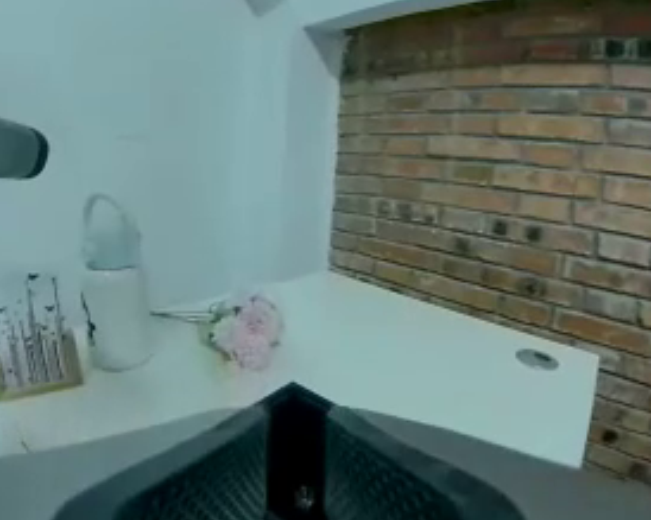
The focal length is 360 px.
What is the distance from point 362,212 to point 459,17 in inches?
21.87

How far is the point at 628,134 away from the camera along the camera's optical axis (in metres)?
0.553

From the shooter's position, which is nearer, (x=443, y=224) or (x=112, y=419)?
(x=112, y=419)

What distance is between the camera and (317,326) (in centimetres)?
55.4

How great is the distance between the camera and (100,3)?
58.8 cm

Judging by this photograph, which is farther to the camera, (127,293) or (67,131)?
(67,131)

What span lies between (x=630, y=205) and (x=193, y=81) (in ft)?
3.277

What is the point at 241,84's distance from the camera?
0.896 metres

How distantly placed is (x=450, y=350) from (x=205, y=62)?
33.51 inches

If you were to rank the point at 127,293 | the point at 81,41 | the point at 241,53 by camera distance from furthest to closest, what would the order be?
the point at 241,53
the point at 81,41
the point at 127,293

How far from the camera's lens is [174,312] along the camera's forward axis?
521mm

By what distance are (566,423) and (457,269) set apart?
0.514 metres

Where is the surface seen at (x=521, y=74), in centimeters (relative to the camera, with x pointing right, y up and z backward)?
(42.3, 38.7, -66.4)

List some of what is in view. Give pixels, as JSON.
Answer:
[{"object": "slim dark pen", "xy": [302, 464]}]

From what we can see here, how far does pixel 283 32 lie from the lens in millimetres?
822

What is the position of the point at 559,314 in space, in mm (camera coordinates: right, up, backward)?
(491, -119, -690)

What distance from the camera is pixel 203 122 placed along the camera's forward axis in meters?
0.844

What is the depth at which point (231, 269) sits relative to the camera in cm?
101.0
